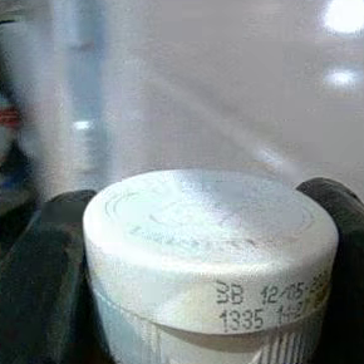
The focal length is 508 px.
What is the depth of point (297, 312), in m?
0.06
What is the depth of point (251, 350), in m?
0.06
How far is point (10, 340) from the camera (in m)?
0.06
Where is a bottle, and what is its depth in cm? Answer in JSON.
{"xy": [205, 294], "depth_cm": 5.9}
